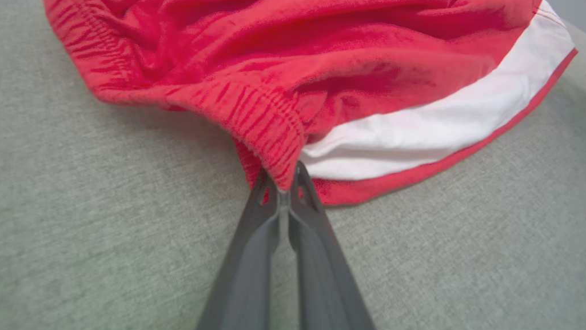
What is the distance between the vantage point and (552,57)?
203 millimetres

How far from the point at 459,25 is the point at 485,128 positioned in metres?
0.082

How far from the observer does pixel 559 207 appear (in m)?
0.153

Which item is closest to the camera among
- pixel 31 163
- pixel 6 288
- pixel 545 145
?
pixel 6 288

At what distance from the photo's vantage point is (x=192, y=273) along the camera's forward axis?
96 millimetres

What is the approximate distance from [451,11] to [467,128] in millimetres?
87

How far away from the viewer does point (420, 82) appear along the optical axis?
0.134 meters

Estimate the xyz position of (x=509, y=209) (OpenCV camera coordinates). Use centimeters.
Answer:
(11.1, 2.3, 14.3)

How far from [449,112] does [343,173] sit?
7.1 cm

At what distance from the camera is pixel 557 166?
170mm

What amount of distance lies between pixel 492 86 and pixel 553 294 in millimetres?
113

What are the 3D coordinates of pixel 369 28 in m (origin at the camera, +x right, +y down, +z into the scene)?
(0.045, -0.081, 0.162)

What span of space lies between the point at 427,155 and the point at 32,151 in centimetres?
17.2

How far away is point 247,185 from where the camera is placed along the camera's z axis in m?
0.116

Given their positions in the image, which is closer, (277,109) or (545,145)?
(277,109)

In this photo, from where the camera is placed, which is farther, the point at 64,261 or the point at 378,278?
the point at 378,278

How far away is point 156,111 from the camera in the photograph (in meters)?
0.126

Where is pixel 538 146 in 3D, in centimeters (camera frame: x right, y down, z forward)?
(15.8, -1.2, 17.6)

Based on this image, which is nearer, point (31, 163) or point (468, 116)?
point (31, 163)

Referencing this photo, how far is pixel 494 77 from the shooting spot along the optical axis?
17.2 cm

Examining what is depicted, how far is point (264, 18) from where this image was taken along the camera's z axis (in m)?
0.130

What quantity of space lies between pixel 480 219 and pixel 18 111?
216 mm

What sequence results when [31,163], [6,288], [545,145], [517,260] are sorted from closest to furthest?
[6,288], [31,163], [517,260], [545,145]
